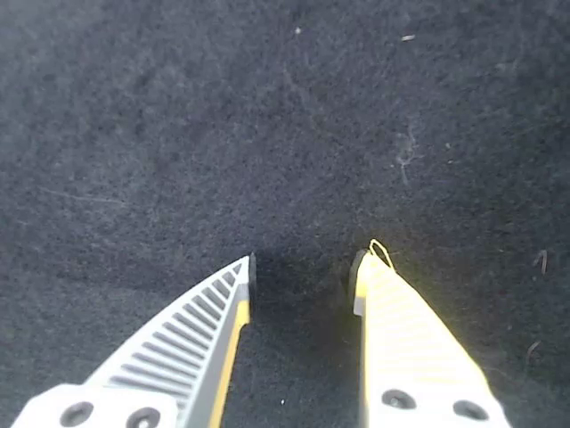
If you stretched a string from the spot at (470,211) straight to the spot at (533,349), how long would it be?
0.050 metres
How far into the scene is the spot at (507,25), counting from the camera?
0.097 metres
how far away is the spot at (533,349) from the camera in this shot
0.123 metres
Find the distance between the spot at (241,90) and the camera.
0.105 metres
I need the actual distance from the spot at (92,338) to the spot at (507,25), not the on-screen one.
0.146 metres
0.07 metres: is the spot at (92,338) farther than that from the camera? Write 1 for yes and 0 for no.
1
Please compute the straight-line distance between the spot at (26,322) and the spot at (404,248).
0.120 metres
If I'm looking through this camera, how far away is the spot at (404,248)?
0.115 metres
